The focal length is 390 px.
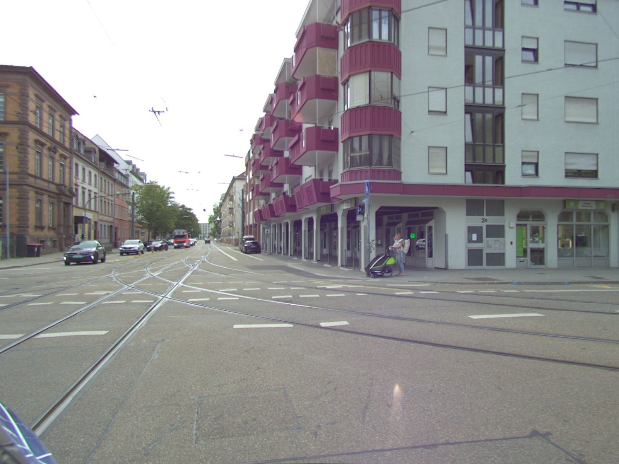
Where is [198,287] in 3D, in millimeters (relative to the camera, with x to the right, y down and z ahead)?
(-3300, 1599, 11614)

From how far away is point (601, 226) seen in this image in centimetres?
1985

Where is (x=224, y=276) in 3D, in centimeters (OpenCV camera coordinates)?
(-324, 166, 1492)

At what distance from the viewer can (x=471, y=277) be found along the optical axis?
13907 millimetres

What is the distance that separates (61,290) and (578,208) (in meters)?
22.1

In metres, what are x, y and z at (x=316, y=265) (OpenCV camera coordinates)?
(0.42, 1.87, 21.87)

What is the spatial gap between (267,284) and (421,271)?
7916 mm

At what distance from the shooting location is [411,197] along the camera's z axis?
58.5 feet

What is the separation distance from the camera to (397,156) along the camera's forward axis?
17551 mm

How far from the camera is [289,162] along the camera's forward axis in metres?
28.7

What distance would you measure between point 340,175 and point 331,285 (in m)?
10.2

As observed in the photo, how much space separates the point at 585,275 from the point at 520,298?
794 cm

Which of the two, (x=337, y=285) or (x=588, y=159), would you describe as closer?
(x=337, y=285)

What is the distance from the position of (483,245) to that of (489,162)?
12.7ft

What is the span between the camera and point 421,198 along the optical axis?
58.8 ft

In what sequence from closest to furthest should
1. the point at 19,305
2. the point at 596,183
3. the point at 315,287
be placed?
the point at 19,305, the point at 315,287, the point at 596,183

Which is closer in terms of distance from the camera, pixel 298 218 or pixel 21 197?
pixel 298 218

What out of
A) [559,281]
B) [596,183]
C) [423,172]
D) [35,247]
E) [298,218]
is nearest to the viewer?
[559,281]

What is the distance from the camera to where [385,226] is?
77.2ft

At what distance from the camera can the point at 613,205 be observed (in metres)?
19.3

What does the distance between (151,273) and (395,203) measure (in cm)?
1122

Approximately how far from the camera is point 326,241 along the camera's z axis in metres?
36.2

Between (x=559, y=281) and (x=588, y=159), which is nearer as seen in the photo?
(x=559, y=281)
